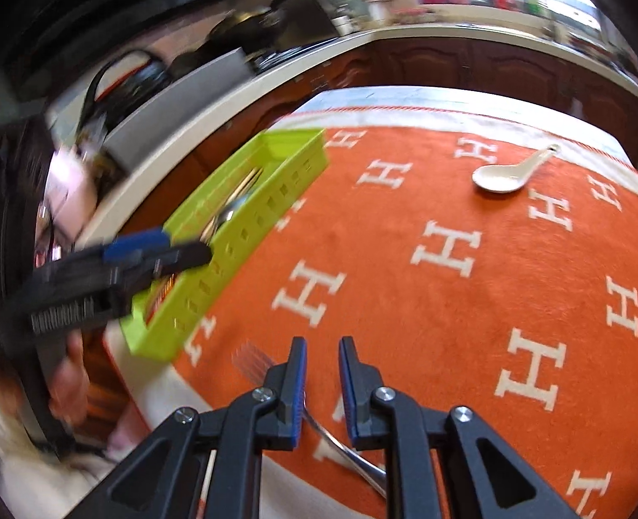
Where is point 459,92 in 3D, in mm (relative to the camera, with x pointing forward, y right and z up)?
(347, 253, 311)

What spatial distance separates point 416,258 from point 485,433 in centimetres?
14.4

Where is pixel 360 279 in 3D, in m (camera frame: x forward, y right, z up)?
(0.190, 0.031, -0.014)

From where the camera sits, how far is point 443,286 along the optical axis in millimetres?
163

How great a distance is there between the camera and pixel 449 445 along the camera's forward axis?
0.056 metres

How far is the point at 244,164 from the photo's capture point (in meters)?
0.325

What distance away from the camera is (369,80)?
0.754 metres

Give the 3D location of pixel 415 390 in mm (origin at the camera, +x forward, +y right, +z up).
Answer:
(130, 57, -76)

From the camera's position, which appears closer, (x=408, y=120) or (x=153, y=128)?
(x=408, y=120)

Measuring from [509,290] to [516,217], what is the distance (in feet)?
0.245

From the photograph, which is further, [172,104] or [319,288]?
[172,104]

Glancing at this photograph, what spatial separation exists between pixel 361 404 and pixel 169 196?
46.0 centimetres

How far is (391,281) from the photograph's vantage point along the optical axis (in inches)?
7.08

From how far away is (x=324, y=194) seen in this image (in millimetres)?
264

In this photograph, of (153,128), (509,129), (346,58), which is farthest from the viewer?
(346,58)

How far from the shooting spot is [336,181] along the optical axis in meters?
0.272

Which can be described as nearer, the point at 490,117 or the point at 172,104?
the point at 490,117

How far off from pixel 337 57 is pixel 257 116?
36.4 cm

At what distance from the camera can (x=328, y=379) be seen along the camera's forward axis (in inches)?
6.00

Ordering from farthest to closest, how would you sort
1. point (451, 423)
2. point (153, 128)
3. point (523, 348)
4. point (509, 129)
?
1. point (153, 128)
2. point (509, 129)
3. point (523, 348)
4. point (451, 423)

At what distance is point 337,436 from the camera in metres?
0.128

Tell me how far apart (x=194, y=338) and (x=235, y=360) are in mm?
58

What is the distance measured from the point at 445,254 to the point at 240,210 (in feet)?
0.567
